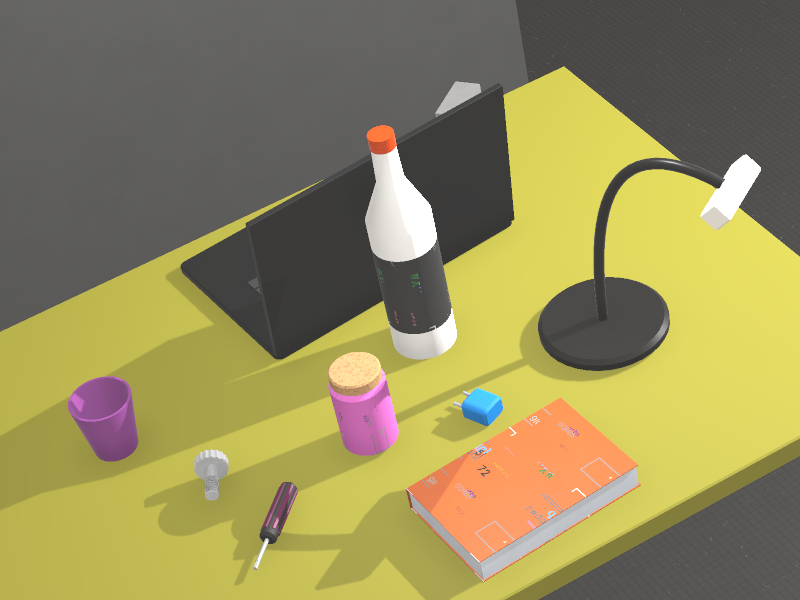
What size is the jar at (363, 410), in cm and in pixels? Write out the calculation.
True span ≈ 11.8 cm
Edges: (349, 353), (375, 454)
Apparent span = sqrt((375 - 349)^2 + (454 - 353)^2) = 104 px
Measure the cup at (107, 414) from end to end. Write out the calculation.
True span ≈ 9.6 cm
Edges: (90, 380), (127, 455)
Apparent span = sqrt((127 - 90)^2 + (455 - 380)^2) = 84 px
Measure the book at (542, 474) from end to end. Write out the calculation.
True span ≈ 21.0 cm
Edges: (440, 538), (605, 436)
Apparent span = sqrt((605 - 440)^2 + (538 - 436)^2) = 194 px
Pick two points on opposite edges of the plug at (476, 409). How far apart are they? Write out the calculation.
True span ≈ 3.5 cm
Edges: (472, 420), (483, 391)
Apparent span = sqrt((483 - 472)^2 + (420 - 391)^2) = 31 px
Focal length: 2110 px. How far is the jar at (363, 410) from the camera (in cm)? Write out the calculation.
Distance = focal length * true span / apparent span = 2110 * 11.8 / 104 = 239.4 cm
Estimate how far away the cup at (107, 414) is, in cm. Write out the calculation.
Distance = focal length * true span / apparent span = 2110 * 9.6 / 84 = 241.1 cm
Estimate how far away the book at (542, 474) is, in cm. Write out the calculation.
Distance = focal length * true span / apparent span = 2110 * 21.0 / 194 = 228.4 cm
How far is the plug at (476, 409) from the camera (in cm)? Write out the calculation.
Distance = focal length * true span / apparent span = 2110 * 3.5 / 31 = 238.2 cm
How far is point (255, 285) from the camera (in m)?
2.598
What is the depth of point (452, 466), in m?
2.277
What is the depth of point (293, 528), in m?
2.291
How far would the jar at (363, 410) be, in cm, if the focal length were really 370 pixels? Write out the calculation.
Distance = focal length * true span / apparent span = 370 * 11.8 / 104 = 42.0 cm
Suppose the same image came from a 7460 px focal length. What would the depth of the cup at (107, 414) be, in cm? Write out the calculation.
Distance = focal length * true span / apparent span = 7460 * 9.6 / 84 = 852.6 cm
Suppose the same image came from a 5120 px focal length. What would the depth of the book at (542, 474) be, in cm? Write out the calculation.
Distance = focal length * true span / apparent span = 5120 * 21.0 / 194 = 554.2 cm
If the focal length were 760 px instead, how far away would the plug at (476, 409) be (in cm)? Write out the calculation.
Distance = focal length * true span / apparent span = 760 * 3.5 / 31 = 85.8 cm
